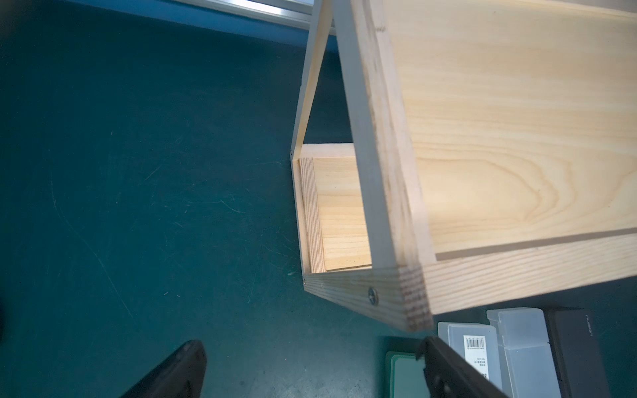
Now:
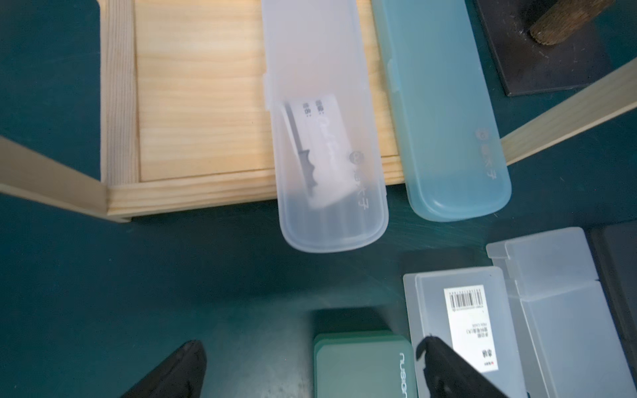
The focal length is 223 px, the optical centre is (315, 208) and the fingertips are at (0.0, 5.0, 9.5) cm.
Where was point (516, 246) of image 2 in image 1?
[504, 315]
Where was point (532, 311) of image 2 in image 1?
[510, 356]
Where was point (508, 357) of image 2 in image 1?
[495, 380]
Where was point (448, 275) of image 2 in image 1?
[466, 327]
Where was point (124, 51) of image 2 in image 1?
[311, 192]
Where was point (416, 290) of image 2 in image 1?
[447, 333]
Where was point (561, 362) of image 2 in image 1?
[525, 388]
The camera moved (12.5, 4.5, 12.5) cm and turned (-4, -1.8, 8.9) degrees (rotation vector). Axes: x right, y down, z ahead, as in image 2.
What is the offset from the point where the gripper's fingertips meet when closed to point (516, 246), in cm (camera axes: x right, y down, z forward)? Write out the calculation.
Match in image 1: (504, 315)
Lens distortion: small, but non-square pixels can throw off triangulation
Depth ≈ 17.5 cm
Right of the camera ≈ 15.8 cm
Down from the camera ≈ 2.7 cm
Offset = (right, down, depth) - fingertips = (15.8, 2.7, 17.5) - (0.0, 5.0, 9.5) = (15.8, -2.3, 8.0) cm
Between the fingers? no
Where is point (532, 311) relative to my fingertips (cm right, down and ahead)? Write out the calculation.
Match in image 1: (510, 356)
Lens distortion: small
Without the rotation = (510, 356) rotated by (4, 1.8, -8.9) degrees = (534, 307)
Parallax in y = 307 - 311 = -4 px, too small to triangulate
Depth ≈ 16.9 cm
Right of the camera ≈ 16.5 cm
Down from the camera ≈ 7.3 cm
Offset = (right, down, depth) - fingertips = (16.5, 7.3, 16.9) - (0.0, 5.0, 9.5) = (16.5, 2.3, 7.4) cm
Between the fingers? no
